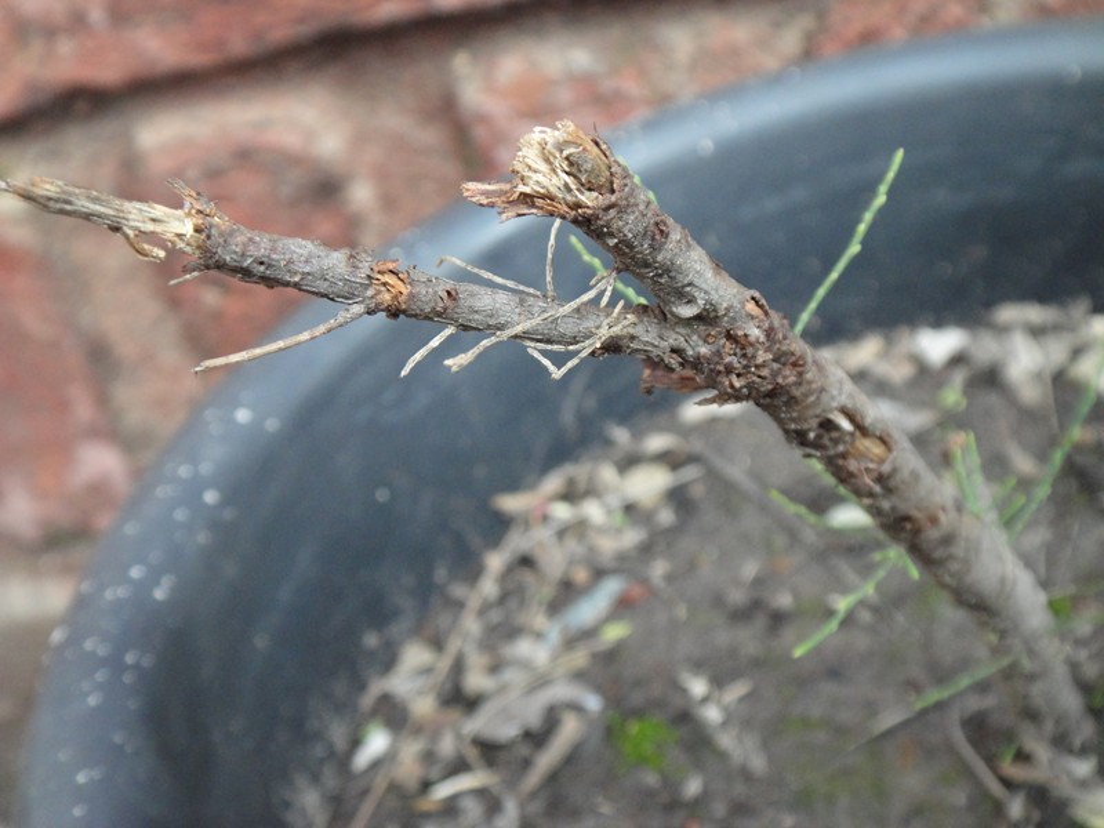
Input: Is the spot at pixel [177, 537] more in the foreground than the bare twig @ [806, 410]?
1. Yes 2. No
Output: 2
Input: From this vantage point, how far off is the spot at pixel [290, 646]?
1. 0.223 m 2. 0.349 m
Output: 2
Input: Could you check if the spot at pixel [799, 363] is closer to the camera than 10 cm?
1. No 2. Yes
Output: 1
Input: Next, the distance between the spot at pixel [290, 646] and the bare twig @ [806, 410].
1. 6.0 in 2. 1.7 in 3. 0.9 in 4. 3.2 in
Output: 1
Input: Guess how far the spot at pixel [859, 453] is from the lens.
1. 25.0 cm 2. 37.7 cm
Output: 1
